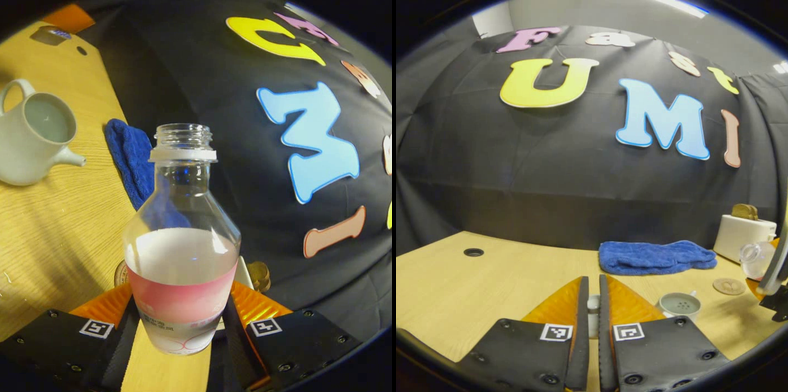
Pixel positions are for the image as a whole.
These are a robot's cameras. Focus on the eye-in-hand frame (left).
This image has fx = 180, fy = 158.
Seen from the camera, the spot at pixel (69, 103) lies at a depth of 0.206 meters.
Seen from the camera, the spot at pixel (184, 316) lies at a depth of 0.071 meters.
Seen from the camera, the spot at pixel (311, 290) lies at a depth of 0.530 meters.
